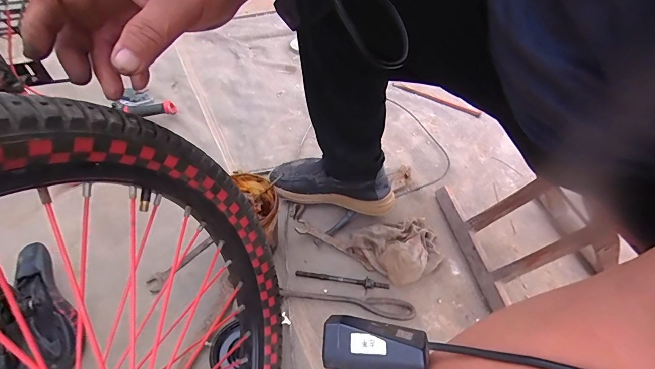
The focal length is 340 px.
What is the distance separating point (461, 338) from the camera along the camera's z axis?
0.778ft

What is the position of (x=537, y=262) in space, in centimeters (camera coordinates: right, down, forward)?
(34.0, 12.6, 55.0)

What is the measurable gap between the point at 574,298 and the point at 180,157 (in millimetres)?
312

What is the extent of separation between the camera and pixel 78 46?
0.819 feet

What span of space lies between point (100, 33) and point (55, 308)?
0.454 metres

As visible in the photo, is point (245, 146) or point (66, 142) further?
point (245, 146)

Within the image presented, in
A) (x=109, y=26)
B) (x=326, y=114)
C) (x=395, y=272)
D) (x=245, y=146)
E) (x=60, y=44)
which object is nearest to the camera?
(x=60, y=44)

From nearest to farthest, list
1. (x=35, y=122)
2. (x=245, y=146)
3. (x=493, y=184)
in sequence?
(x=35, y=122) < (x=493, y=184) < (x=245, y=146)

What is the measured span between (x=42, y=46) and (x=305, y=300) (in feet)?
1.598

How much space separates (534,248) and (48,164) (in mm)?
750

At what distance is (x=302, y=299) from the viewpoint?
0.582 metres

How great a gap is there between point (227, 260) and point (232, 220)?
0.188ft

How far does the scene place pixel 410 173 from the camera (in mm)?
791

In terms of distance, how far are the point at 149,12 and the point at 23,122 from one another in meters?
0.098

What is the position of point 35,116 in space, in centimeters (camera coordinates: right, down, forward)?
(-17.3, -4.1, 20.2)

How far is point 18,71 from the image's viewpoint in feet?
2.452

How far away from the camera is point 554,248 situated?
53.4 cm

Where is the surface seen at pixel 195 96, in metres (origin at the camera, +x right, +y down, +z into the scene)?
(-0.404, -0.268, 1.037)

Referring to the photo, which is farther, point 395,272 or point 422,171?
point 422,171

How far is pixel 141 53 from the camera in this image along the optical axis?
0.216 meters

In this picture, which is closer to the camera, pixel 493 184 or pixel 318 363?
pixel 318 363

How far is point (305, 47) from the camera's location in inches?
18.32

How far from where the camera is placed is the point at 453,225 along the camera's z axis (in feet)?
2.189
